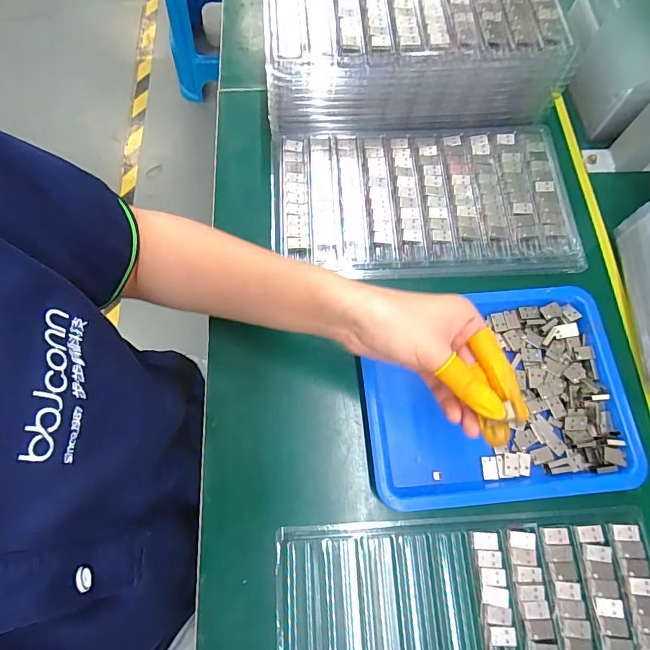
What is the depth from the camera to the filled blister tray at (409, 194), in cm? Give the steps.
Opposite edges: (271, 210), (567, 198)
True size parallel to the image plane: about 29.7 cm
Size in the image = sqrt((567 - 271)^2 + (210 - 198)^2) = 296 px
Focal length: about 420 px
Distance = focal length * true size / size in the image = 420 * 29.7 / 296 = 42.1 cm
